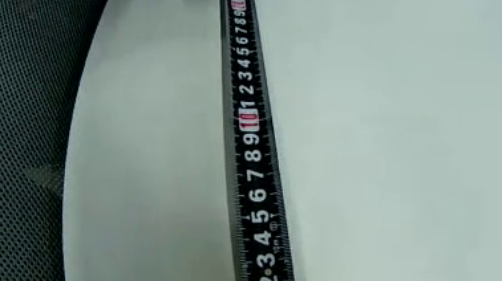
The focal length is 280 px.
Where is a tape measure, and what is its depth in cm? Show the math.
Location: (259, 220)
Edges: (228, 158), (276, 151)
Apparent size = √((276 - 228)² + (158 - 151)²) = 49 px
Real size ≈ 2.3 cm
Distance = focal length × real size / apparent size = 280 × 2.3 / 49 = 13.1 cm
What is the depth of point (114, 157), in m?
0.150
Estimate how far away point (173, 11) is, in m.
0.185
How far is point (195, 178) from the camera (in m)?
0.145
